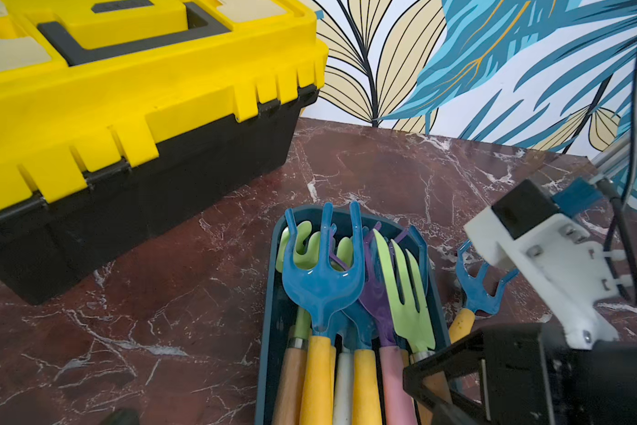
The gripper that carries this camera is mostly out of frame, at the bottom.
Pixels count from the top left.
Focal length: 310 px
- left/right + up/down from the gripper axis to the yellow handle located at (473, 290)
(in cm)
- The in-plane displacement from the gripper axis to the yellow handle located at (473, 290) amounts to 23.0 centimetres to the right and 12.8 centimetres down.
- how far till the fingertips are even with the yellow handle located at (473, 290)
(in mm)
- That'd be 250 millimetres.
